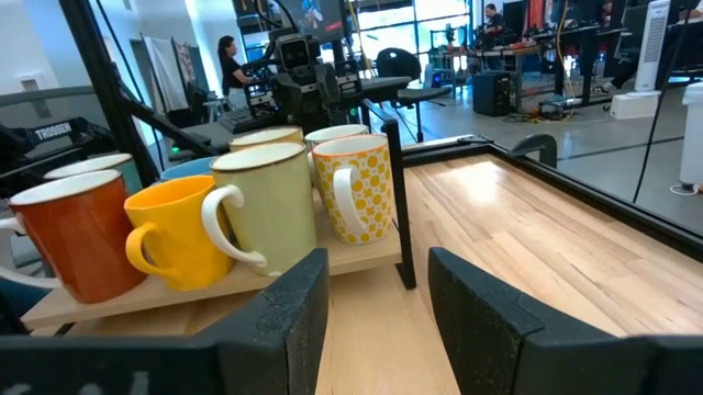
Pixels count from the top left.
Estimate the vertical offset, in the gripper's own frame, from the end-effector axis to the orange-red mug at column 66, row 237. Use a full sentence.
The up/down move of the end effector in its own frame that lines it up with the orange-red mug at column 66, row 237 is 3.6 inches down.
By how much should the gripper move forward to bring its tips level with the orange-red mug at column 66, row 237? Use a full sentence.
Along where the gripper points, the separation between its tips and the orange-red mug at column 66, row 237 is 7.8 inches.
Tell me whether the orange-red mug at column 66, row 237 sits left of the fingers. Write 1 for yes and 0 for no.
1
